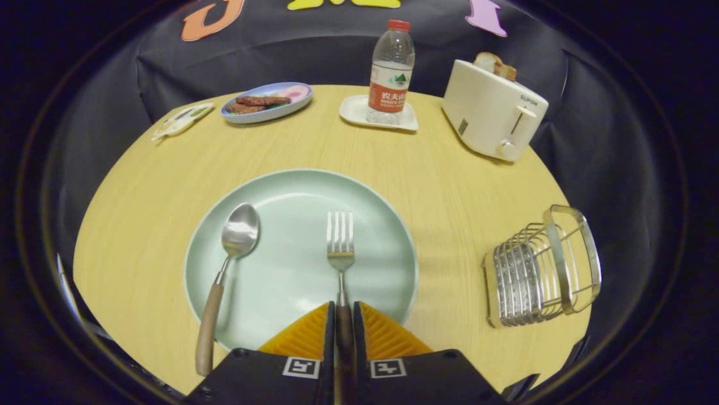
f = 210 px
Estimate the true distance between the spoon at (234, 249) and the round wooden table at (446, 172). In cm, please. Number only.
27.5
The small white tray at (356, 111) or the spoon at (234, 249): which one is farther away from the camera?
small white tray
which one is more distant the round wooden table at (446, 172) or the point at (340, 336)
round wooden table at (446, 172)
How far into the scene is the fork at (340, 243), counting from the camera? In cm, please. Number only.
17.6
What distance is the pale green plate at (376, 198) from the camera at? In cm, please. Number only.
18.8
